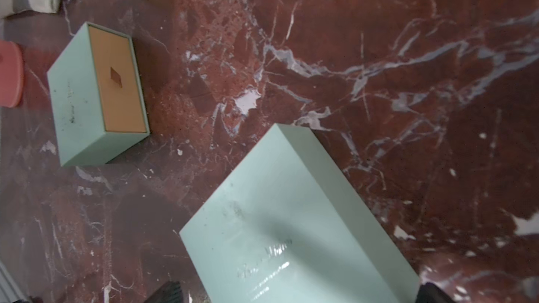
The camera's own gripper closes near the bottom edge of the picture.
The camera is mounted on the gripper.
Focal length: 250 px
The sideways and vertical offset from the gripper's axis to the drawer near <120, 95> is 0.15 meters left and 0.03 meters up.
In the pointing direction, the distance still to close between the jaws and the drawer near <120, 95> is 0.14 meters.
